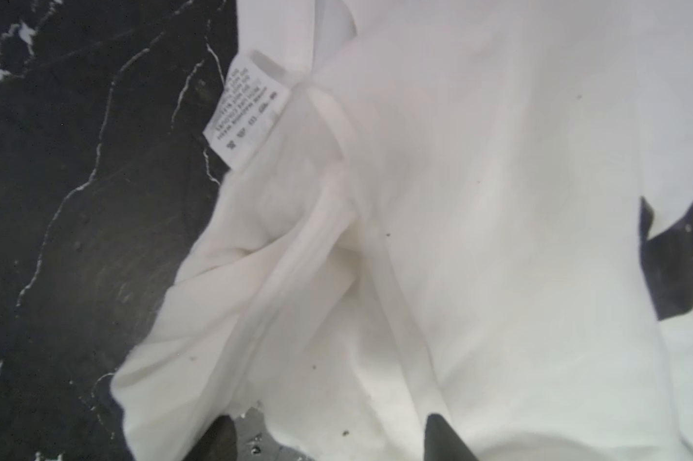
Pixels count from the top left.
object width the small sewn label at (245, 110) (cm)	2
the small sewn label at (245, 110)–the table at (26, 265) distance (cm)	10
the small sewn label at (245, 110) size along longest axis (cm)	3
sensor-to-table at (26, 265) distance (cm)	13
